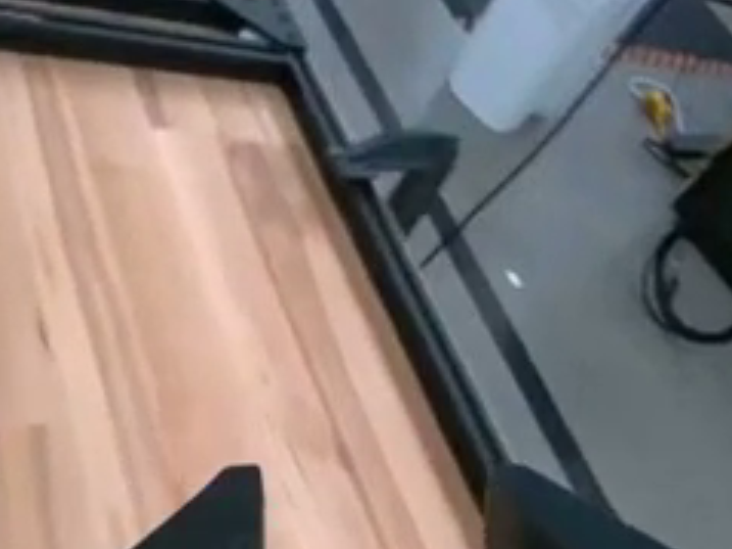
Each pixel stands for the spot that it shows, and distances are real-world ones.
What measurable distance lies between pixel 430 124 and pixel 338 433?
1.98 meters

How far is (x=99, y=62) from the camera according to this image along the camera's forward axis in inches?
23.96

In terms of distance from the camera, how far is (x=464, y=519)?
500mm

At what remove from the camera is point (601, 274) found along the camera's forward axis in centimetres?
232.2

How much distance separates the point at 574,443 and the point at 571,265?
0.53 meters

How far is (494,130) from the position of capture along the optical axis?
2.53 meters

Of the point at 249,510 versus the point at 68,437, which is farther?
the point at 68,437

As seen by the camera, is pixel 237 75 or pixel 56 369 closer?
pixel 56 369

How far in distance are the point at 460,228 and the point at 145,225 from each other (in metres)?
1.68

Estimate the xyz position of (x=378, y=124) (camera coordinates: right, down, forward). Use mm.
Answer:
(23, -342, 2304)

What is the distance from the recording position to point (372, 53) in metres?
2.51

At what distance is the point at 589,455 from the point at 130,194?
1500mm

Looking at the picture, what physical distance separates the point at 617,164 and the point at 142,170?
2305 mm

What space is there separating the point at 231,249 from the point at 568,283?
5.756 ft

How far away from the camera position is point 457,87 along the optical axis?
8.445 ft

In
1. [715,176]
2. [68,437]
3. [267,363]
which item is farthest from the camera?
[715,176]

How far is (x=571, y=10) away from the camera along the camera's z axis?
2277 mm

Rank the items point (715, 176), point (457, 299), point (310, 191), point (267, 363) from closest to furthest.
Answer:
point (267, 363)
point (310, 191)
point (457, 299)
point (715, 176)

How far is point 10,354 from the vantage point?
0.44 metres

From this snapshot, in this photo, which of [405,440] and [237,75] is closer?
[405,440]

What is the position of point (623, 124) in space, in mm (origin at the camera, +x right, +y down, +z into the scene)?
(726, -424, 2904)

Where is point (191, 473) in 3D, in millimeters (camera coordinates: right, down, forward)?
(-80, 90, 441)

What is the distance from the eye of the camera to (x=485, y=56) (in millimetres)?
2497
